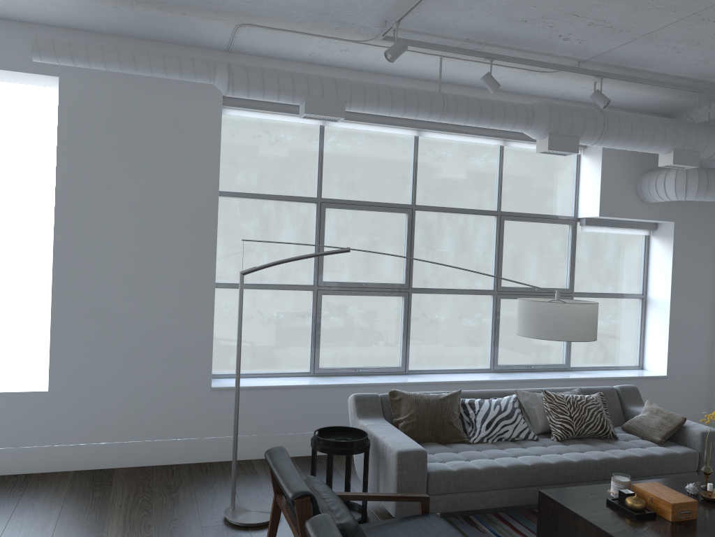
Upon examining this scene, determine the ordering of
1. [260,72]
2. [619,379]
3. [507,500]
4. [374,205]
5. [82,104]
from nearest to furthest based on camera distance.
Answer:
[507,500], [260,72], [82,104], [374,205], [619,379]

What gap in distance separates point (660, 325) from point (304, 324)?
14711 millimetres

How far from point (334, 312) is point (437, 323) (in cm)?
442

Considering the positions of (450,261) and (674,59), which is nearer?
(674,59)

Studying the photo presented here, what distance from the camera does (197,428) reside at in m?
4.86

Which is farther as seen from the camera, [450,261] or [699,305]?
[450,261]

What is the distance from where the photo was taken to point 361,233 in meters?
21.9

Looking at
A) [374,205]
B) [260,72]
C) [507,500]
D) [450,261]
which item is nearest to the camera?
[507,500]

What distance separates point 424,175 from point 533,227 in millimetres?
5781

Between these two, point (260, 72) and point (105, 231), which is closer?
point (260, 72)

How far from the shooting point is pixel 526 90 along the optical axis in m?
5.57

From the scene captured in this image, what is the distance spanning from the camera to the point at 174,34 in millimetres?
4516

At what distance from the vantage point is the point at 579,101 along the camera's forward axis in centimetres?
587

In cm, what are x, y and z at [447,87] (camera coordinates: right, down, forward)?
(80, -159, 546)

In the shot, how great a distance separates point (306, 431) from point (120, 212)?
7.51 feet

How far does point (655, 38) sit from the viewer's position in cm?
419

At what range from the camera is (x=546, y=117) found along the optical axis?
194 inches

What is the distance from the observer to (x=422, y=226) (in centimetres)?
2287

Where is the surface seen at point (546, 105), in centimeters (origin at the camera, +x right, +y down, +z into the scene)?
(151, -130, 495)

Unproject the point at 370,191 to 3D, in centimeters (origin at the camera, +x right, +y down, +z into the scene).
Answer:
(46, -275, 2228)

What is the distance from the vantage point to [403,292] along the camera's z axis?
5.73 metres

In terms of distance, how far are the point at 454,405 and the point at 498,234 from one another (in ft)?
7.13

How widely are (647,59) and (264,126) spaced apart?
16.4 meters
